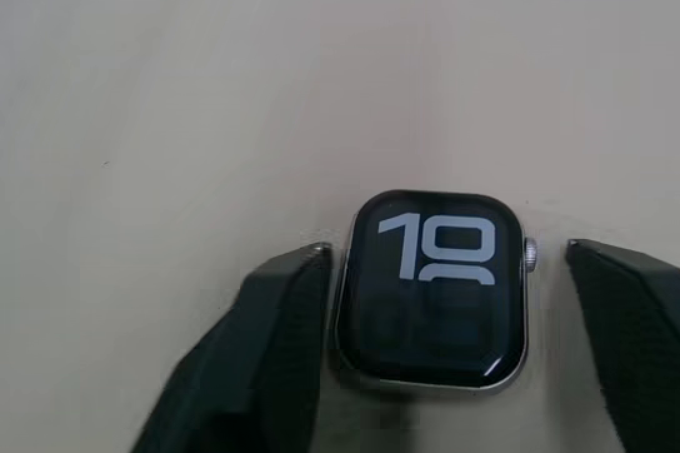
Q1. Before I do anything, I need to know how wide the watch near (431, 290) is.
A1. 3.6 centimeters

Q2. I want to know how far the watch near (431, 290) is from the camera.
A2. 9.4 centimeters

